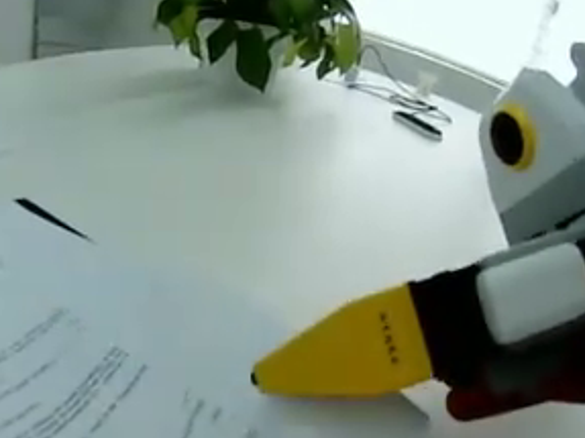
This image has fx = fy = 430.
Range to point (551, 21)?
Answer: About 1.725m.
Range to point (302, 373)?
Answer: About 0.119m.
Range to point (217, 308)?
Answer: About 0.222m.
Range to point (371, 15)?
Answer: About 2.123m.
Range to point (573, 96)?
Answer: About 0.139m.
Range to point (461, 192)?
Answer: About 0.529m.
